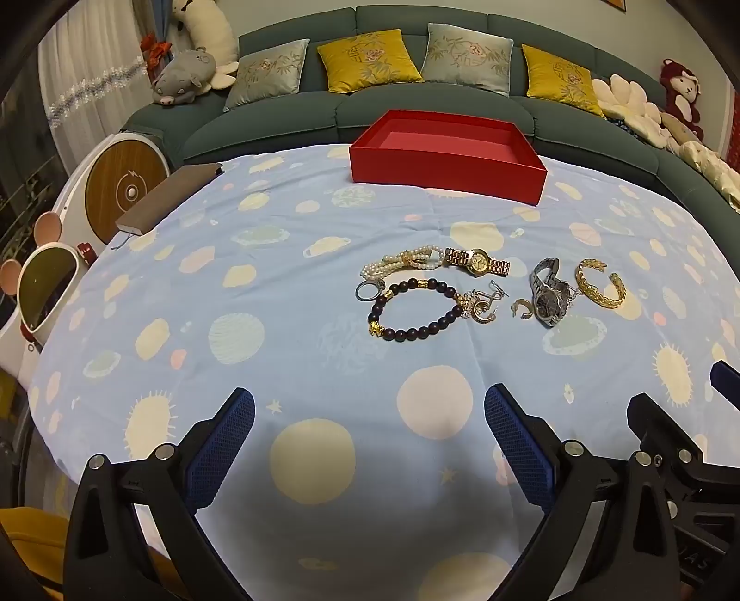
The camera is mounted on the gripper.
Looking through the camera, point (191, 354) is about 19.7 cm away.
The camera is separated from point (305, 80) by 104.6 cm.
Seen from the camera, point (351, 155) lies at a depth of 31.4 cm.
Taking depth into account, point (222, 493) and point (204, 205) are 39.0 cm apart.
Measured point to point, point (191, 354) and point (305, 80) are 146.0 cm apart.
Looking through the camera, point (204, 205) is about 36.1 cm away.
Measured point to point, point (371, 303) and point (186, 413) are 16.4 cm apart.
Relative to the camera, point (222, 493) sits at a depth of 13.2 cm.
